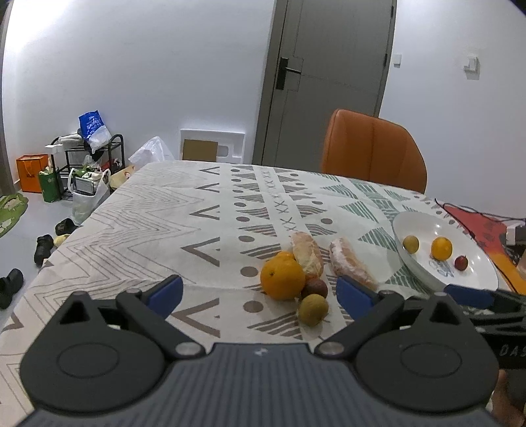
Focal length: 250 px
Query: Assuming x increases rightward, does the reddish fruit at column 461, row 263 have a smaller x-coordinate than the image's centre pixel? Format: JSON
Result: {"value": "no"}
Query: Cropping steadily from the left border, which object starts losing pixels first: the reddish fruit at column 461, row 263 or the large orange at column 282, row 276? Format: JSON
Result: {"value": "the large orange"}
